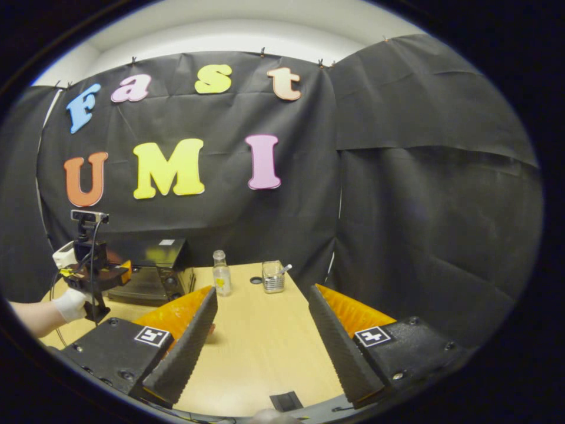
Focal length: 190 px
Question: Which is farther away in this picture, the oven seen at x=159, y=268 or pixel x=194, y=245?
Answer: pixel x=194, y=245

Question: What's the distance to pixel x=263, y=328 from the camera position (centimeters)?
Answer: 44 centimeters

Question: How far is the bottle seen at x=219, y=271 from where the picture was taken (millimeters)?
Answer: 556 millimeters

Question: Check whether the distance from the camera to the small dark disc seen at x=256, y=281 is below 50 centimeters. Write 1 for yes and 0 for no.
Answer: 0

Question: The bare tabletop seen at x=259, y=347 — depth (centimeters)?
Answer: 36 centimeters

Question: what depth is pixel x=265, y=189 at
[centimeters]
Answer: 91 centimeters

